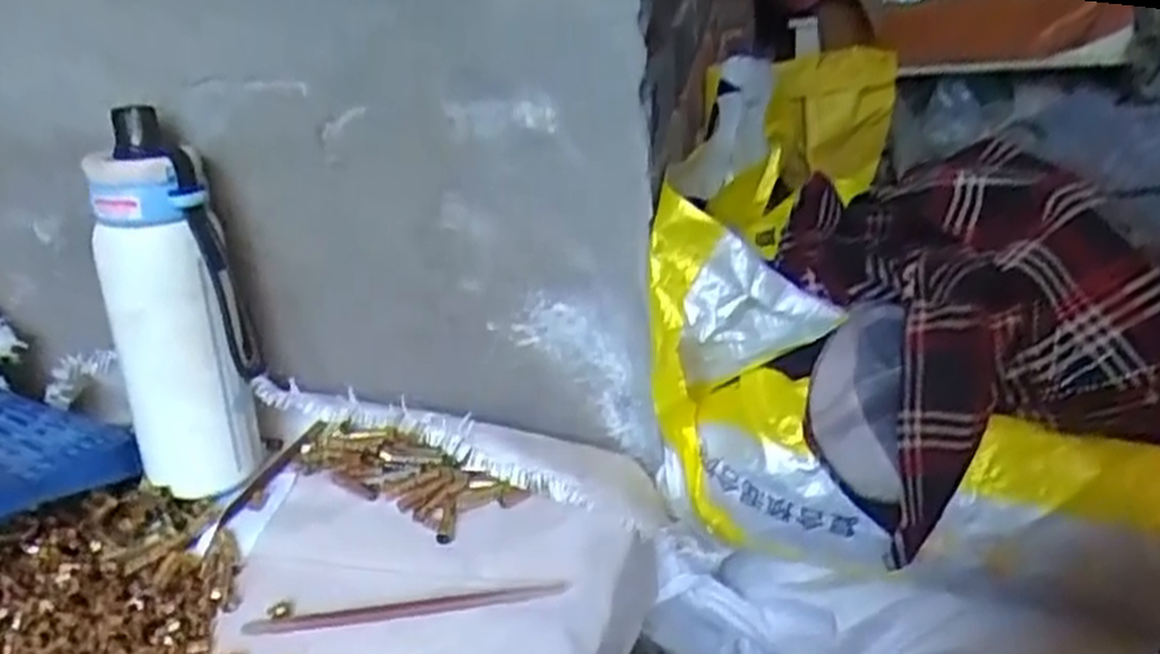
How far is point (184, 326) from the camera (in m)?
0.534
